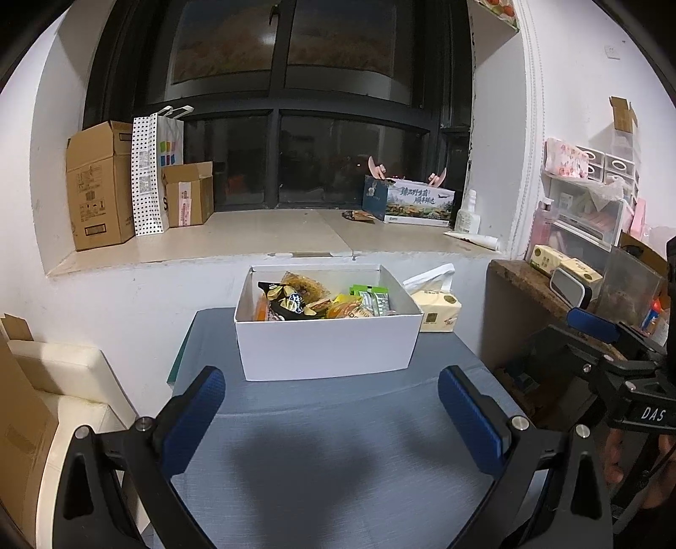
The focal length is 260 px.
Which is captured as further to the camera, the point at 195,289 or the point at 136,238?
the point at 136,238

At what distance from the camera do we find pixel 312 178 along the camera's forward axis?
3.381 ft

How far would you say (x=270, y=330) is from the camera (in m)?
0.355

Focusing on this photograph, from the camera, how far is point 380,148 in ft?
3.356

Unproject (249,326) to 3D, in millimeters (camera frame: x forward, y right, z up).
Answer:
(346, -116, -47)

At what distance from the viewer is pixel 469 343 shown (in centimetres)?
89.8

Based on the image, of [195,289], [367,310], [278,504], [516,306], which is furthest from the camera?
[516,306]

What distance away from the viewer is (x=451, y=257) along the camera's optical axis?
682 millimetres

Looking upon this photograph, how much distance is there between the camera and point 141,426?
0.063m

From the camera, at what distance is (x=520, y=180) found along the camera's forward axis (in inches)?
24.39

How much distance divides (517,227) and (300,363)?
80.5cm

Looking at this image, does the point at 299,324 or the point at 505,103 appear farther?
the point at 505,103

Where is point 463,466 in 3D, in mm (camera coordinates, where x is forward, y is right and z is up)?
(269, 183, -245)

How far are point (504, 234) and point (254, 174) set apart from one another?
3.223 feet

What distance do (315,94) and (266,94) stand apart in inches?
7.82

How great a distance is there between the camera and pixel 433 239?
78.8 centimetres

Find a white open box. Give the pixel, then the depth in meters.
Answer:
(325,346), 0.387 meters

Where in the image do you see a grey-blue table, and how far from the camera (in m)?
(338, 444), 0.311 m

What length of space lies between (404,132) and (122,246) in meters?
1.215

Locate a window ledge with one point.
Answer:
(254, 241)

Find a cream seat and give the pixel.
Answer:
(64, 380)

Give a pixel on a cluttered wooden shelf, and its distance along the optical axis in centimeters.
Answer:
(528, 283), 57.6 centimeters
